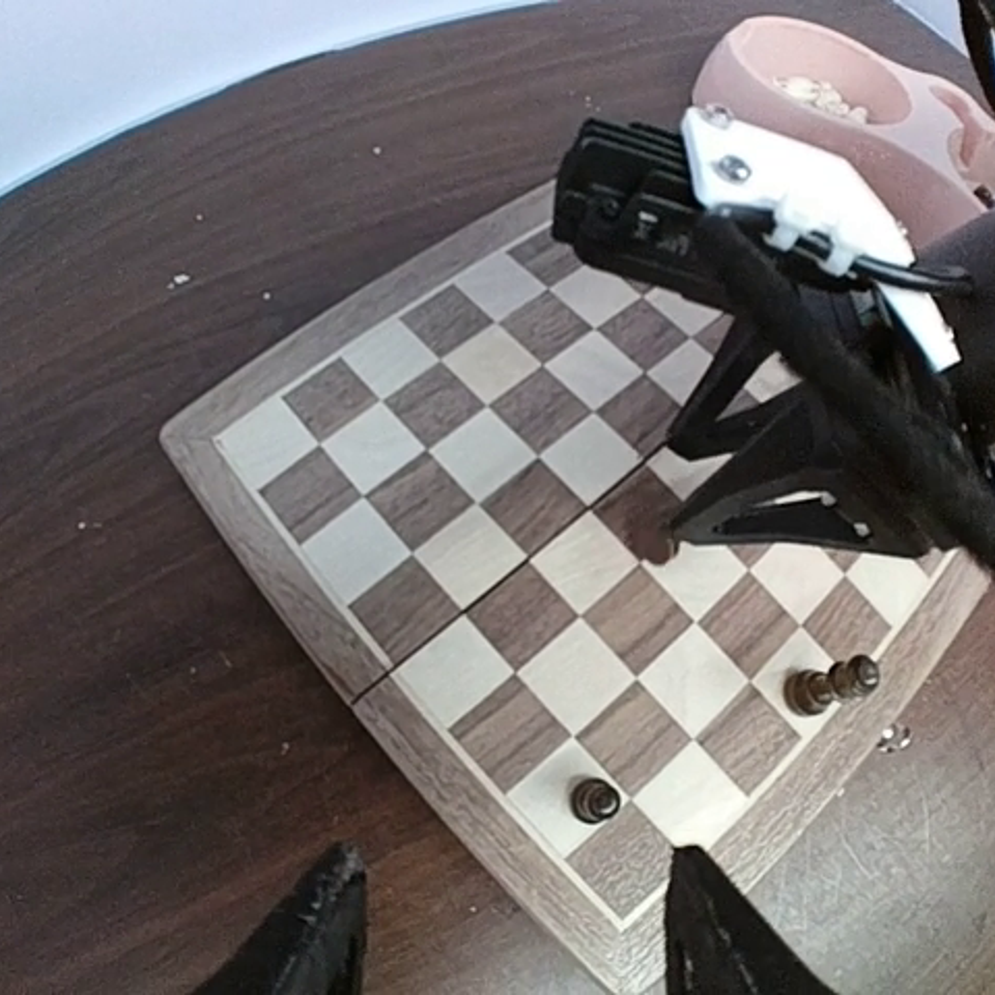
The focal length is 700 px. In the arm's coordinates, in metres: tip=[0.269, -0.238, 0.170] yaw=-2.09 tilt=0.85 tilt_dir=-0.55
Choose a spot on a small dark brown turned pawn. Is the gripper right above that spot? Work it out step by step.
Small dark brown turned pawn: pixel (811, 693)
Where the gripper would land: (502, 842)
Error right in the picture ≈ 0.107 m
Error up in the picture ≈ 0.047 m
Picture right, in the arm's axes = (cos(yaw), sin(yaw)) = (cos(-2.09), sin(-2.09)) = (-0.496, -0.868)
Picture up, in the arm's axes = (-sin(yaw), cos(yaw)) = (0.868, -0.496)
Move = error right · picture right + error up · picture up = 0.107 · (-0.496, -0.868) + 0.047 · (0.868, -0.496) = (-0.012, -0.116) m
Goal = tip + move = (0.269, -0.238) + (-0.012, -0.116) = (0.257, -0.354) m
Distance to move = √((-0.012)² + (-0.116)²) = 0.117 m
Lined up (within 0.02 m)? 0.117 ≥ 0.02, so no
